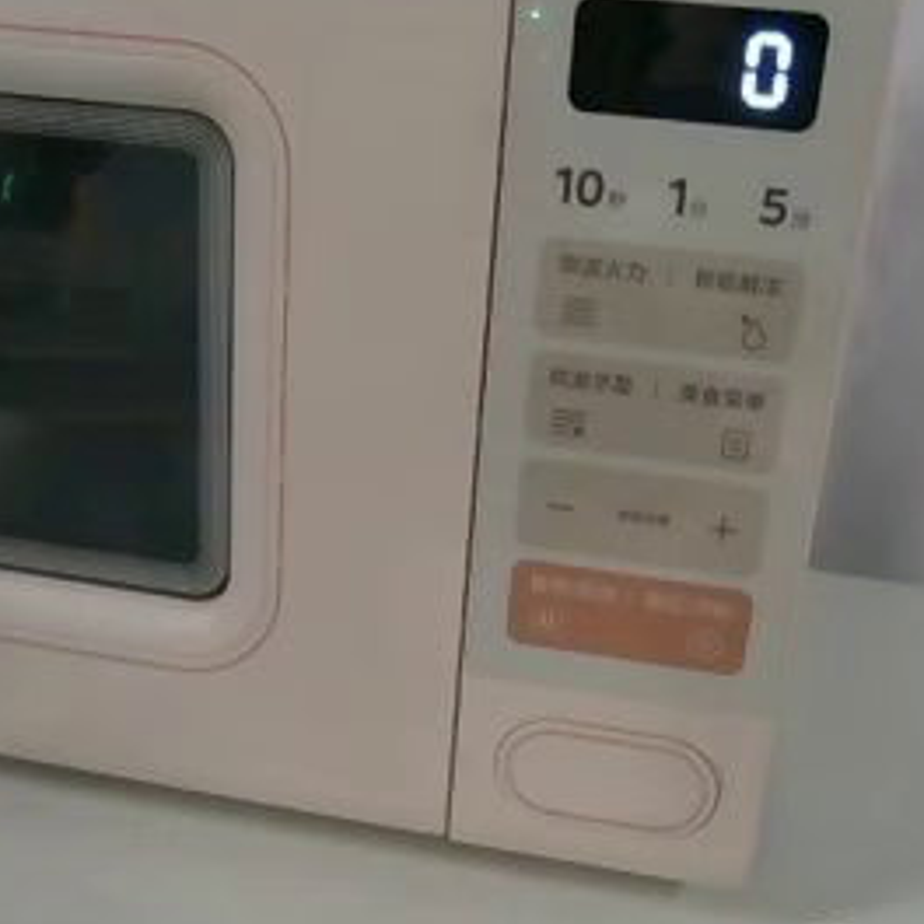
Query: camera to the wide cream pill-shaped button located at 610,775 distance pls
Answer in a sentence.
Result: Along the camera's viewing axis, the wide cream pill-shaped button located at 610,775 is 352 millimeters out.
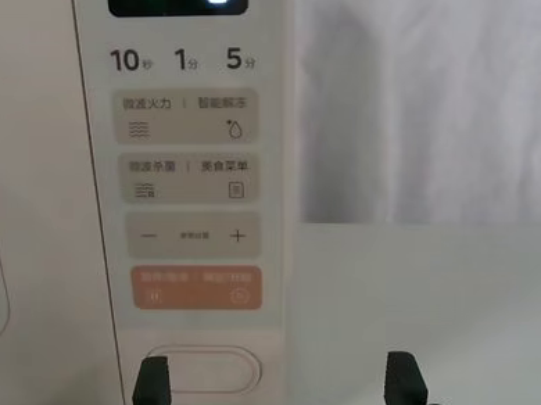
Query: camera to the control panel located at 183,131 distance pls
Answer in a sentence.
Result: Along the camera's viewing axis, the control panel located at 183,131 is 219 millimeters out.
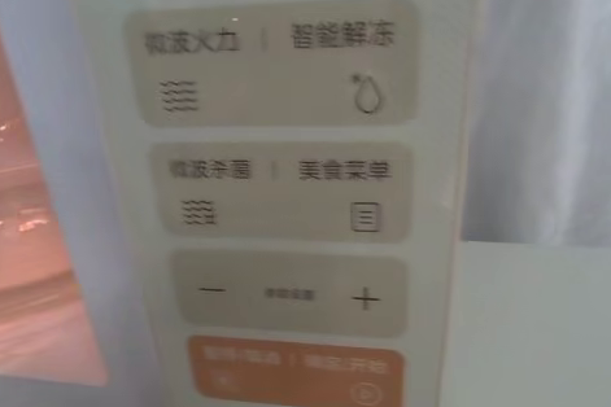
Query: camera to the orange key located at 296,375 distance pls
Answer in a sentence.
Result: Along the camera's viewing axis, the orange key located at 296,375 is 137 millimeters out.
